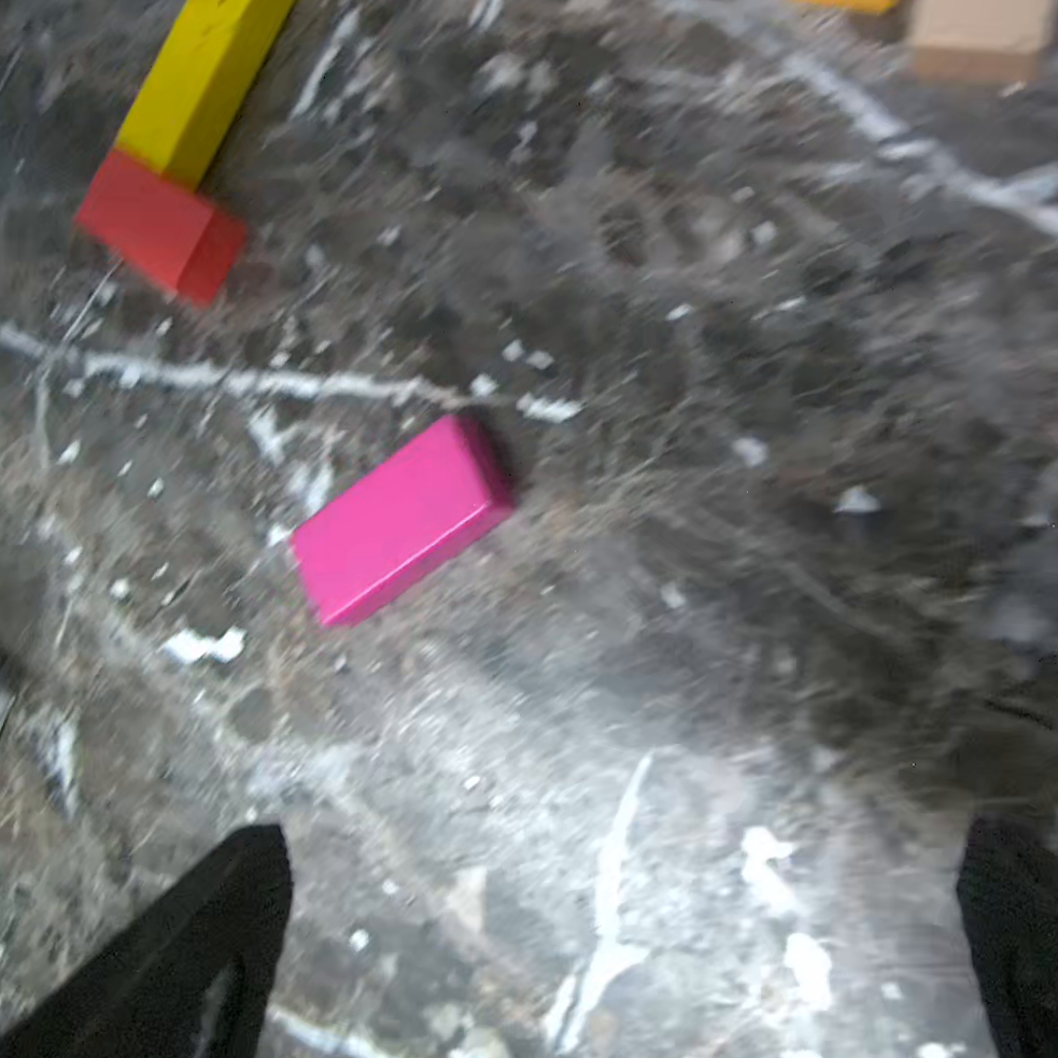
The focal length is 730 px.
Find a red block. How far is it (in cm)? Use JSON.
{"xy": [159, 224], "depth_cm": 24.4}
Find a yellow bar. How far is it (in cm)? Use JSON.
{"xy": [215, 43], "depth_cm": 25.0}
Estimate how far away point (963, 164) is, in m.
0.180
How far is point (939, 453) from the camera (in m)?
0.172
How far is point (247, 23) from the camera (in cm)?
25.1
